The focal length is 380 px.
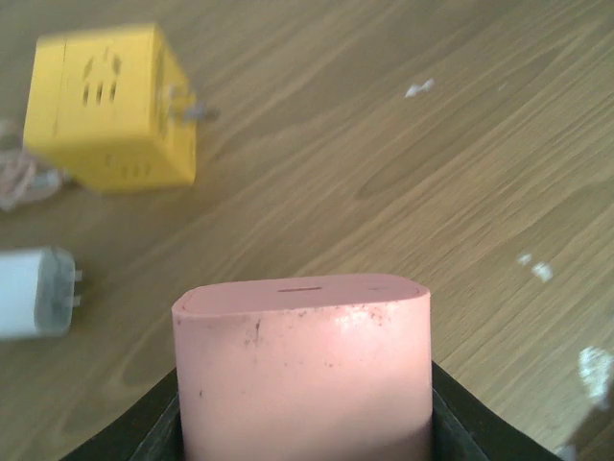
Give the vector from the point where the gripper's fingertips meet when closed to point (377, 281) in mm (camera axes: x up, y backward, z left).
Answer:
(25, 22, -13)

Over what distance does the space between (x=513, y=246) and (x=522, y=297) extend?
0.03 meters

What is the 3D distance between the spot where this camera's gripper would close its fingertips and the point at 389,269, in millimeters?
112

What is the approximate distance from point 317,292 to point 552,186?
0.19 metres

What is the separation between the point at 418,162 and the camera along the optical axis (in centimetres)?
21.3

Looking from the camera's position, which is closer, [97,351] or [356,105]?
[97,351]

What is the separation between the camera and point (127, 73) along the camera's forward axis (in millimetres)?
170

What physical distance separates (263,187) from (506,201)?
13.4 cm

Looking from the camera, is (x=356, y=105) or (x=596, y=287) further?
(x=356, y=105)

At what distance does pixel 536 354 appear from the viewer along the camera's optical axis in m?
0.18

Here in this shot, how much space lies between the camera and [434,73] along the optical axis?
8.97 inches

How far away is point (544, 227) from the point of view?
0.20m

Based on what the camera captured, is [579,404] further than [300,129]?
No

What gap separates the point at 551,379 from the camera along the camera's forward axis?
17.8 centimetres

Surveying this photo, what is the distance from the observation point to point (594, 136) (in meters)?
0.21

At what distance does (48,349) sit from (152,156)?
0.387 ft

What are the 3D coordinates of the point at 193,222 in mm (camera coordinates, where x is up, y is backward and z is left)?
(7, -212, 63)

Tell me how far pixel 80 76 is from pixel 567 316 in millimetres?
260

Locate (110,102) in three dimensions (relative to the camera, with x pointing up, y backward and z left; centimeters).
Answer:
(5.9, -16.7, 8.7)

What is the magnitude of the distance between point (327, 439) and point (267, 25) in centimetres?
25.6

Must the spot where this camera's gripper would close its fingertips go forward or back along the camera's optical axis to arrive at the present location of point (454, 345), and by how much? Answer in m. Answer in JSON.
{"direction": "forward", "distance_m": 0.090}

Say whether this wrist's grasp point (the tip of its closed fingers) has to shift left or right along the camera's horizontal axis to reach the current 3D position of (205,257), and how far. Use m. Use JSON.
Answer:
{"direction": "left", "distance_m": 0.055}

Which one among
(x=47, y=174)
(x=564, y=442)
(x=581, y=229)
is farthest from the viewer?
(x=47, y=174)

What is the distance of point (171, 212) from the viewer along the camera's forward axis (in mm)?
215

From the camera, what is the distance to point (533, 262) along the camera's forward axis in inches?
7.60

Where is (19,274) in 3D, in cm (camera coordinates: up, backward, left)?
(-1.9, -18.1, 13.9)

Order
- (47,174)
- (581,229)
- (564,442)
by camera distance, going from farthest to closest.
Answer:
(47,174), (581,229), (564,442)
